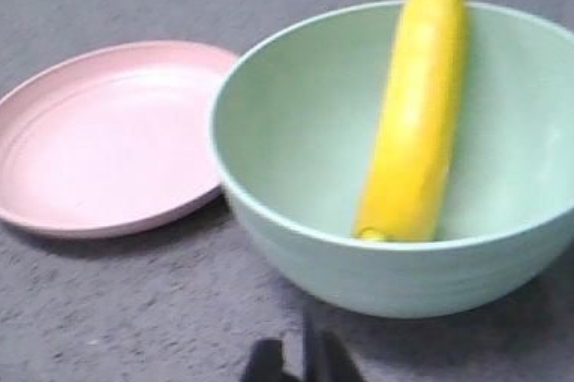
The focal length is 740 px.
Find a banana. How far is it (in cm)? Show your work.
Location: (417, 107)
Endpoints: (384, 99), (457, 114)
Span in the image = √((457 − 384)² + (114 − 99)²) = 75 px
Real span ≈ 3.9 cm
Depth = focal length × real span ÷ span in the image = 740 × 3.9 ÷ 75 = 38.5 cm
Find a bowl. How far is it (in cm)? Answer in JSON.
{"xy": [544, 147], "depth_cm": 39.6}
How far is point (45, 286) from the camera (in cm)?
41.6
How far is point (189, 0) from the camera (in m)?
0.67
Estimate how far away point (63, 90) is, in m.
0.54
